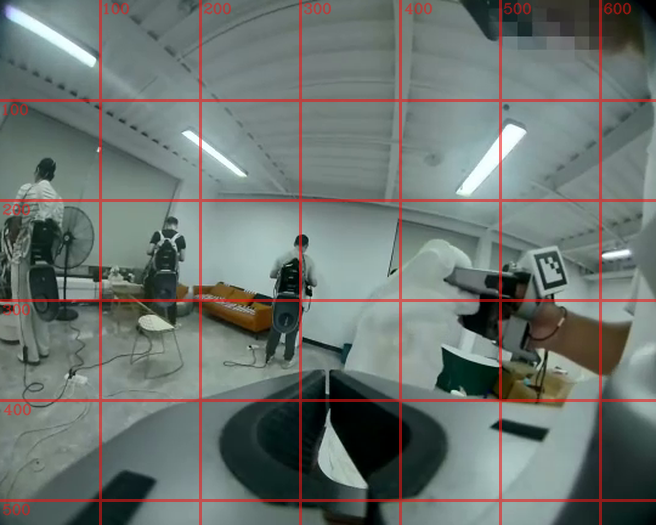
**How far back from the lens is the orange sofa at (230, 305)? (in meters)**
3.03 m.

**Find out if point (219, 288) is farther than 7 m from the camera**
Nope.

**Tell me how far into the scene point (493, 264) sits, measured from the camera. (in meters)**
2.71 m.

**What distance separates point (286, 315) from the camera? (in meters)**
2.04 m.

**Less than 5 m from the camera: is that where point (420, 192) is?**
Yep.

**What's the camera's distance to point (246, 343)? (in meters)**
2.50 m.

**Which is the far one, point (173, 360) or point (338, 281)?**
Point (338, 281).

